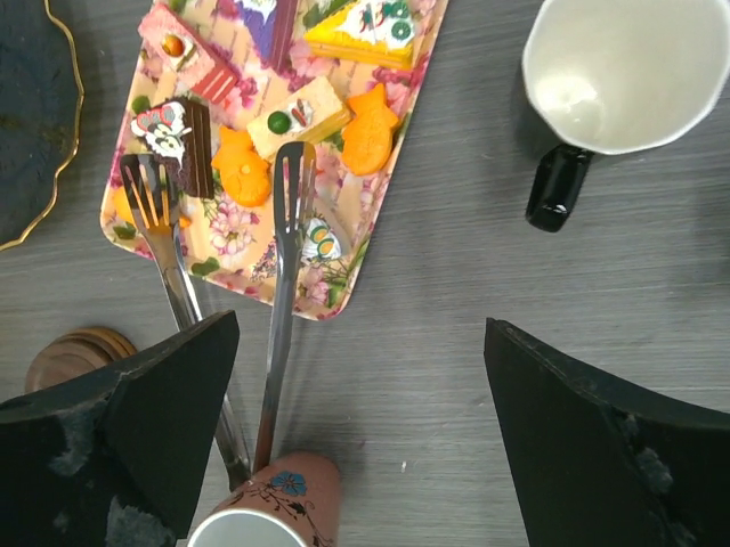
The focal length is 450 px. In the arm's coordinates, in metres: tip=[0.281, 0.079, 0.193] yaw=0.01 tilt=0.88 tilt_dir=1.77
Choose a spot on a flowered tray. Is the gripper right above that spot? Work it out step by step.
Flowered tray: pixel (229, 250)
Where the gripper would land: (416, 294)
Offset right in the image ≈ -0.143 m
Offset up in the image ≈ 0.032 m
Image right, in the arm's axes = (cos(yaw), sin(yaw)) = (cos(0.01), sin(0.01)) = (1.000, 0.010)
Image up, in the arm's axes = (-sin(yaw), cos(yaw)) = (-0.010, 1.000)
Move = offset right · image right + offset up · image up = -0.143 · (1.000, 0.010) + 0.032 · (-0.010, 1.000) = (-0.143, 0.031) m
Target = tip + move = (0.281, 0.079) + (-0.143, 0.031) = (0.138, 0.110) m
Distance to move = √((-0.143)² + 0.031²) = 0.146 m
Lined up (within 0.02 m)? 0.146 ≥ 0.02, so no
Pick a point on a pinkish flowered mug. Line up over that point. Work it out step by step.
Pinkish flowered mug: pixel (288, 506)
Where the gripper would land: (416, 294)
Offset right in the image ≈ -0.062 m
Offset up in the image ≈ -0.117 m
Image right, in the arm's axes = (cos(yaw), sin(yaw)) = (cos(0.01), sin(0.01)) = (1.000, 0.010)
Image up, in the arm's axes = (-sin(yaw), cos(yaw)) = (-0.010, 1.000)
Move = offset right · image right + offset up · image up = -0.062 · (1.000, 0.010) + (-0.117) · (-0.010, 1.000) = (-0.061, -0.118) m
Target = tip + move = (0.281, 0.079) + (-0.061, -0.118) = (0.220, -0.039) m
Distance to move = √((-0.061)² + (-0.118)²) = 0.133 m
Lined up before the move (within 0.02 m)? 0.133 ≥ 0.02, so no
